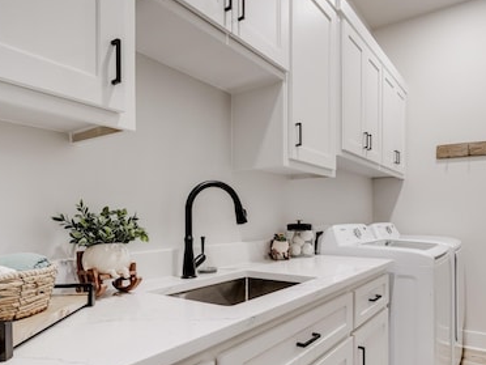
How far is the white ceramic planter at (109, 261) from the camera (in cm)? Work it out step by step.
Endpoints: (81, 261), (131, 261)
Actual span ≈ 14.2 cm
Apparent span = 131 − 81 = 50 px
Focal length ≈ 370 px
Depth = focal length × actual span ÷ apparent span = 370 × 14.2 ÷ 50 = 105.1 cm
